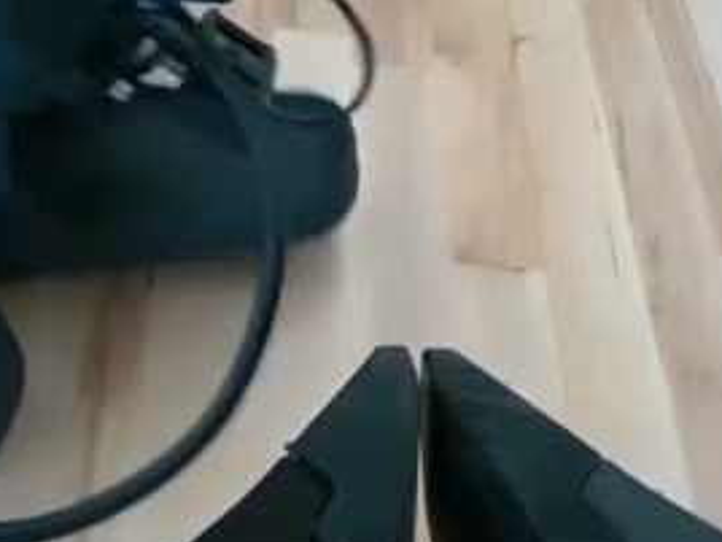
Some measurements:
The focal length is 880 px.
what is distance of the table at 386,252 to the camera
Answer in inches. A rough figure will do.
16 in
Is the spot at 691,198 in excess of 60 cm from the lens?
nope
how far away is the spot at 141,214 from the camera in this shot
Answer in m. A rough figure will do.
0.32 m
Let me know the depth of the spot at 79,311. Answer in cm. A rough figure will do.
36 cm
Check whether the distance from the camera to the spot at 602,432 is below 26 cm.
nope
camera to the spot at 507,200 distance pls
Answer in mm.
424 mm
